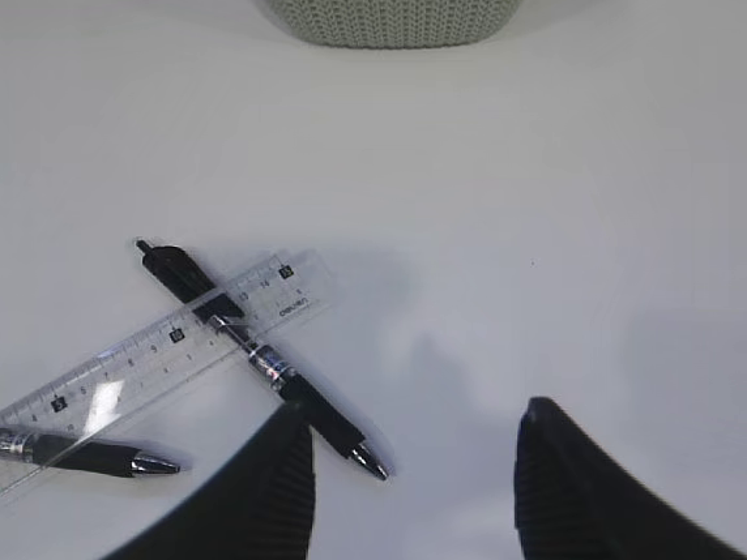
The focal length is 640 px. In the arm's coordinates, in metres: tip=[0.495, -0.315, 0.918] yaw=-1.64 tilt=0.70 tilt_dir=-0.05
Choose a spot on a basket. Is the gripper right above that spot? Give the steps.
Basket: at (388, 16)
Going straight down, the gripper lands at: (412, 444)
Offset right in the image ≈ -0.009 m
Offset up in the image ≈ 0.191 m
Image right, in the arm's axes = (cos(yaw), sin(yaw)) = (cos(-1.64), sin(-1.64)) = (-0.069, -0.998)
Image up, in the arm's axes = (-sin(yaw), cos(yaw)) = (0.998, -0.069)
Move = offset right × image right + offset up × image up = -0.009 × (-0.069, -0.998) + 0.191 × (0.998, -0.069) = (0.191, -0.004) m
Target = tip + move = (0.495, -0.315) + (0.191, -0.004) = (0.686, -0.319) m
Length of the move = √(0.191² + (-0.004)²) = 0.191 m
Lined up (within 0.02 m)? 0.191 ≥ 0.02, so no
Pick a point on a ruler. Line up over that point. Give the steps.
Ruler: at (156, 349)
Going straight down, the gripper lands at: (412, 444)
Offset right in the image ≈ -0.102 m
Offset up in the image ≈ 0.039 m
Image right, in the arm's axes = (cos(yaw), sin(yaw)) = (cos(-1.64), sin(-1.64)) = (-0.069, -0.998)
Image up, in the arm's axes = (-sin(yaw), cos(yaw)) = (0.998, -0.069)
Move = offset right × image right + offset up × image up = -0.102 × (-0.069, -0.998) + 0.039 × (0.998, -0.069) = (0.046, 0.099) m
Target = tip + move = (0.495, -0.315) + (0.046, 0.099) = (0.541, -0.216) m
Length of the move = √(0.046² + 0.099²) = 0.109 m
Already lined up (within 0.02 m)? 0.109 ≥ 0.02, so no
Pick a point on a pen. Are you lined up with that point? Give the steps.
Pen: at (257, 362)
Going straight down, the gripper lands at: (412, 444)
Offset right in the image ≈ -0.061 m
Offset up in the image ≈ 0.033 m
Image right, in the arm's axes = (cos(yaw), sin(yaw)) = (cos(-1.64), sin(-1.64)) = (-0.069, -0.998)
Image up, in the arm's axes = (-sin(yaw), cos(yaw)) = (0.998, -0.069)
Move = offset right × image right + offset up × image up = -0.061 × (-0.069, -0.998) + 0.033 × (0.998, -0.069) = (0.037, 0.059) m
Target = tip + move = (0.495, -0.315) + (0.037, 0.059) = (0.532, -0.256) m
Length of the move = √(0.037² + 0.059²) = 0.070 m
Lined up (within 0.02 m)? 0.070 ≥ 0.02, so no
